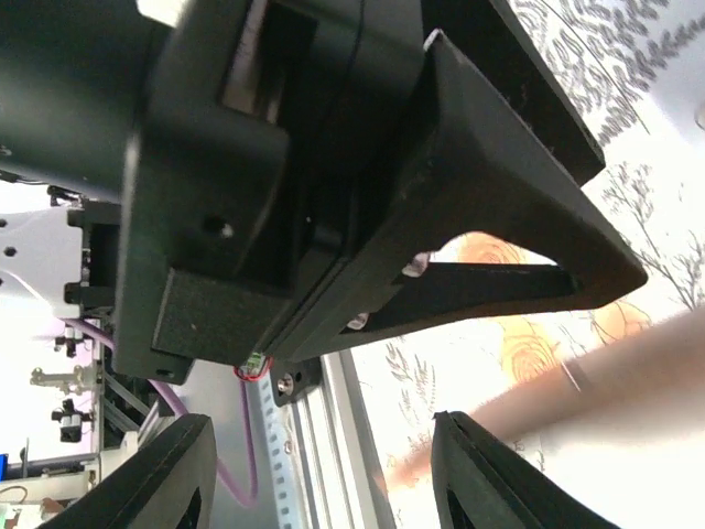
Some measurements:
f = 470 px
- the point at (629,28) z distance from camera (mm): 158
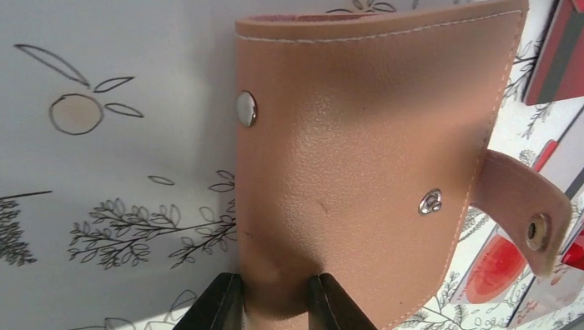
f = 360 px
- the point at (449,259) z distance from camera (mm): 132
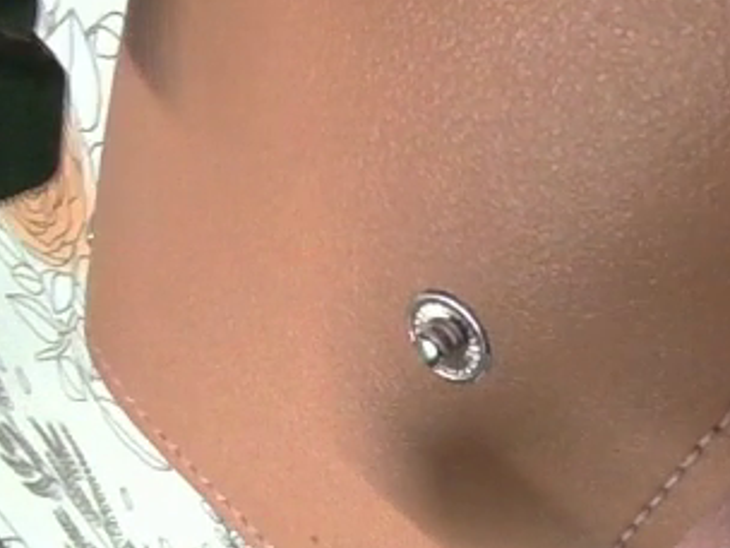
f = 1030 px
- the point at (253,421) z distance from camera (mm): 118
